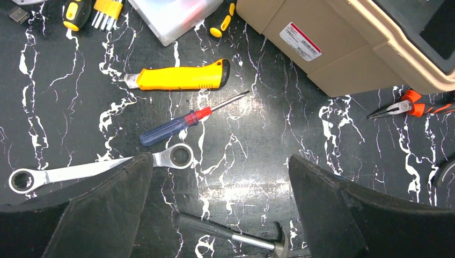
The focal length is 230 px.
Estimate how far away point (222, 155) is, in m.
0.335
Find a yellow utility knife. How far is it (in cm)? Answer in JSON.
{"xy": [183, 79], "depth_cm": 31.1}
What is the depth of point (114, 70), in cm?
31.7
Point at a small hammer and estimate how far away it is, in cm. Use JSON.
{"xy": [230, 236], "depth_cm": 32.4}
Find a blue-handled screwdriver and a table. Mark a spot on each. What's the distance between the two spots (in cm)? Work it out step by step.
Blue-handled screwdriver: at (166, 128), depth ≈ 30.8 cm
Table: at (220, 158), depth ≈ 33.5 cm
Gap across the image ≈ 8.3 cm
Depth gap = 33.5 − 30.8 = 2.7 cm
Straight-line distance = √(gap across the image² + depth gap²) = √(8.3² + 2.7²) = 8.7 cm
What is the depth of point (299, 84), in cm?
35.4
